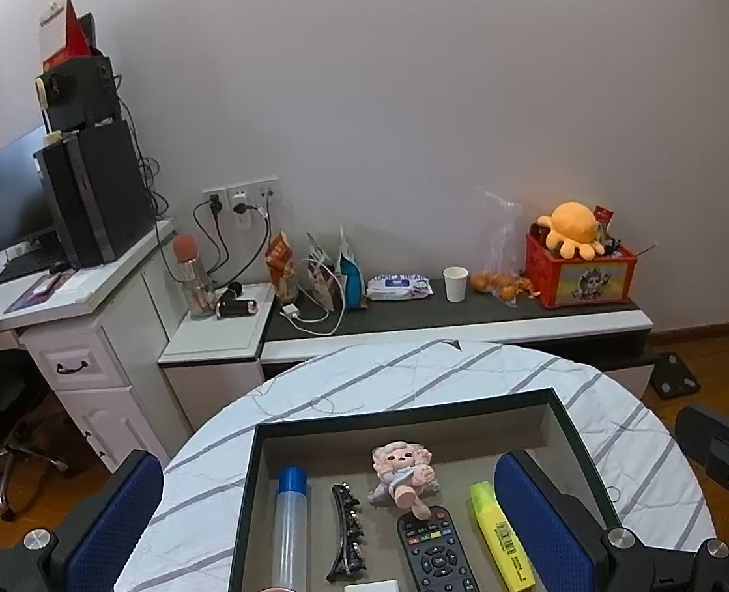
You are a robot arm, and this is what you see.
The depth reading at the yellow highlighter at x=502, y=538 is 25.4 cm.
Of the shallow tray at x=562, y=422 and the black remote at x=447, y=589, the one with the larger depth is the shallow tray.
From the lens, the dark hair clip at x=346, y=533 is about 27.7 cm away.
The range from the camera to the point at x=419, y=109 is 106.4 cm.
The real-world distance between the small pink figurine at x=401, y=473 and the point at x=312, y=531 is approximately 9.1 cm.
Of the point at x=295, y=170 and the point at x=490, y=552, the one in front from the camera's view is the point at x=490, y=552.
